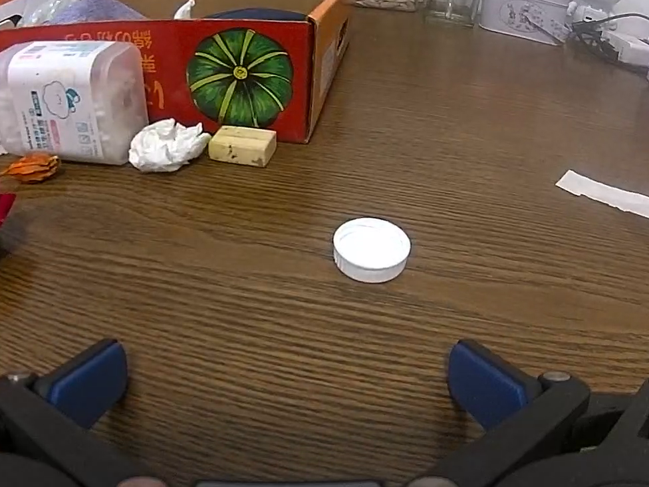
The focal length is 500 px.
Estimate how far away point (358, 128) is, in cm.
29.6
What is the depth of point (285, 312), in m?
0.179
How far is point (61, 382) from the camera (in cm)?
9.6
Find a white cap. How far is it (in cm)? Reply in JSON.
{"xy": [372, 249], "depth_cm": 19.3}
